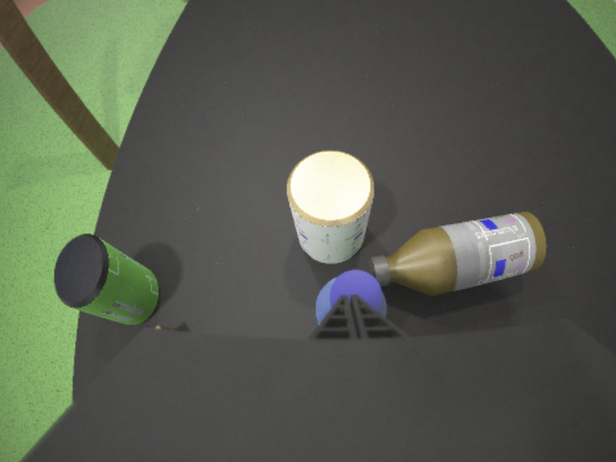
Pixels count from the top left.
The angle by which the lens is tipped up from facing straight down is 23°.
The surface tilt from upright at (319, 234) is 0°.
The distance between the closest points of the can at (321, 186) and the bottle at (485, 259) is 1.9 cm.
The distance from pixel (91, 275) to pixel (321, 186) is 22.2 cm.
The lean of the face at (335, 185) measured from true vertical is 90°.
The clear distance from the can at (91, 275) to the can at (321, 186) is 17.4 cm.
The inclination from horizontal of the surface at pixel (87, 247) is 0°.
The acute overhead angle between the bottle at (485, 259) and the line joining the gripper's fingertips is 8°.
